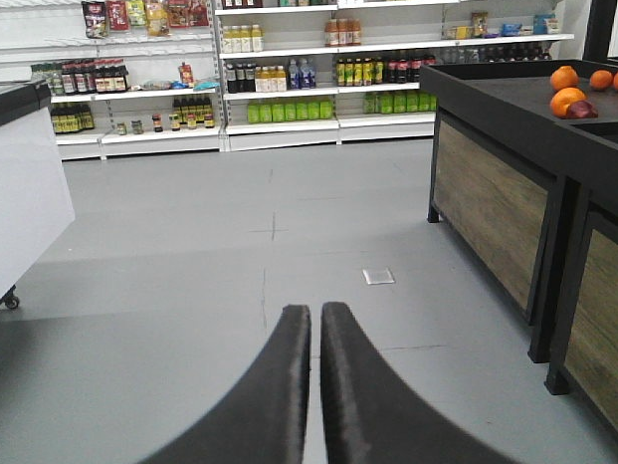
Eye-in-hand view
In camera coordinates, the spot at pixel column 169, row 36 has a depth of 3.9 meters.
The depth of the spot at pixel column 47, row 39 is 3.9 meters.
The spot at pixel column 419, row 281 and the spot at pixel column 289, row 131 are 2.2 meters apart.
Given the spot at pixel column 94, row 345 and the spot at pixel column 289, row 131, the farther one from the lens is the spot at pixel column 289, row 131.
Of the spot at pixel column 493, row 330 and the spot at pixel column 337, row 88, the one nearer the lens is the spot at pixel column 493, row 330.
